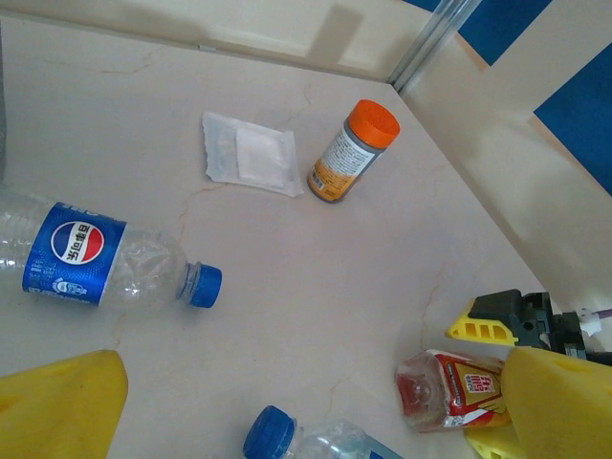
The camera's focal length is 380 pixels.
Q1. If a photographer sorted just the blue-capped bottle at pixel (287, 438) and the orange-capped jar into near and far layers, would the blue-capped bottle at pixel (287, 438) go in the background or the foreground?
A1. The foreground.

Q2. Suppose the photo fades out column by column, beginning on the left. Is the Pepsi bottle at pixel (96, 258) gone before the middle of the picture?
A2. Yes.

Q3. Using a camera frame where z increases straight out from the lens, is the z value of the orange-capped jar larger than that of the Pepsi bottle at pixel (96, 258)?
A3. Yes.

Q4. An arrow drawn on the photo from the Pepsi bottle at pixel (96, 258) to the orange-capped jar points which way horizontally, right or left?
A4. Right.

